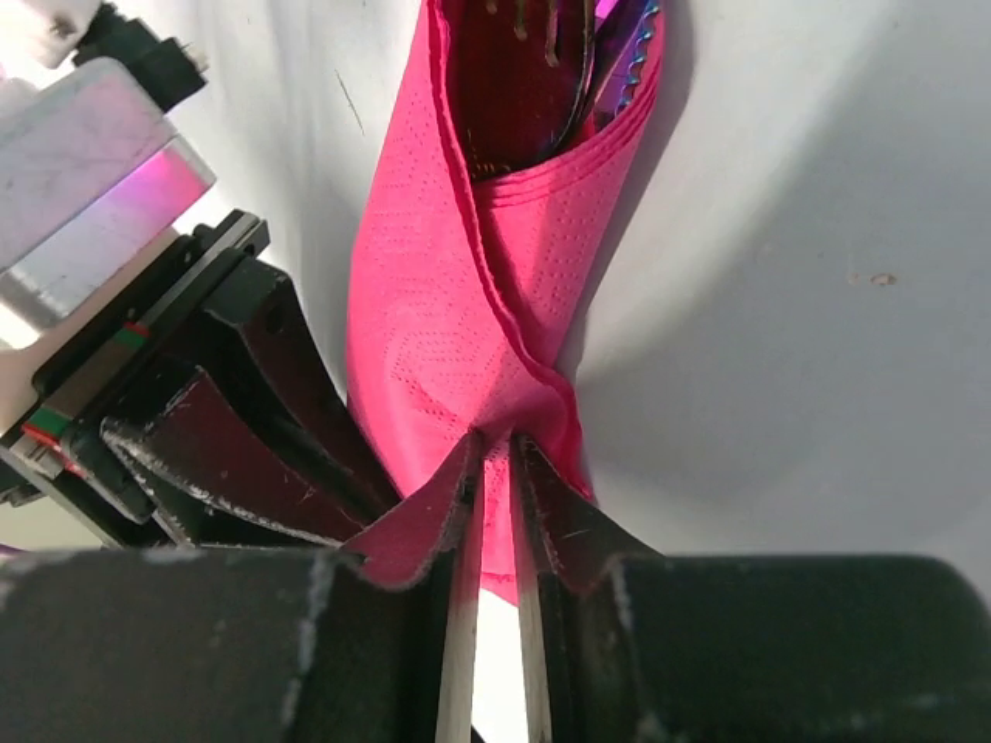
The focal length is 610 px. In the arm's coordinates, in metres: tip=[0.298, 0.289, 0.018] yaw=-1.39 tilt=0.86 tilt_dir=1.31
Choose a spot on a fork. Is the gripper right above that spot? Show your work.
Fork: at (521, 70)
Where the gripper would land: (497, 444)
Error right in the picture ≈ 0.010 m
Error up in the picture ≈ 0.084 m
Picture right, in the arm's axes = (cos(yaw), sin(yaw)) = (cos(-1.39), sin(-1.39)) = (0.180, -0.984)
Picture up, in the arm's axes = (-sin(yaw), cos(yaw)) = (0.984, 0.180)
Move = error right * picture right + error up * picture up = 0.010 * (0.180, -0.984) + 0.084 * (0.984, 0.180) = (0.084, 0.005) m
Goal = tip + move = (0.298, 0.289) + (0.084, 0.005) = (0.382, 0.294) m
Distance to move = sqrt(0.084^2 + 0.005^2) = 0.084 m
Lined up (within 0.02 m)? 0.084 >= 0.02, so no
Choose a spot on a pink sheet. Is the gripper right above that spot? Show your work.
Pink sheet: at (469, 274)
Where the gripper would land: (497, 444)
Error right in the picture ≈ 0.004 m
Error up in the picture ≈ 0.048 m
Picture right, in the arm's axes = (cos(yaw), sin(yaw)) = (cos(-1.39), sin(-1.39)) = (0.180, -0.984)
Picture up, in the arm's axes = (-sin(yaw), cos(yaw)) = (0.984, 0.180)
Move = error right * picture right + error up * picture up = 0.004 * (0.180, -0.984) + 0.048 * (0.984, 0.180) = (0.048, 0.005) m
Goal = tip + move = (0.298, 0.289) + (0.048, 0.005) = (0.346, 0.294) m
Distance to move = sqrt(0.048^2 + 0.005^2) = 0.048 m
Lined up (within 0.02 m)? 0.048 >= 0.02, so no
